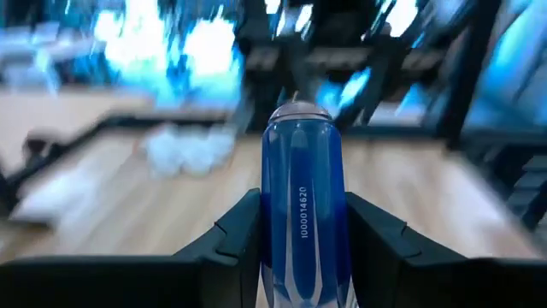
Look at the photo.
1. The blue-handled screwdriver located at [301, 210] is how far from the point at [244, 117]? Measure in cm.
The distance is about 56 centimeters.
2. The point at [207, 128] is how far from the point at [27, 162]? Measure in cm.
The distance is about 34 centimeters.
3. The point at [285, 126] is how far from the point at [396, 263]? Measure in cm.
The distance is about 5 centimeters.
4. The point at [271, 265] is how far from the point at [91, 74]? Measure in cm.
The distance is about 412 centimeters.
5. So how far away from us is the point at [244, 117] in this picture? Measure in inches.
25 inches from the camera.
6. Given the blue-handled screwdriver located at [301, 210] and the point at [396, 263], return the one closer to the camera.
I'd say the point at [396, 263].
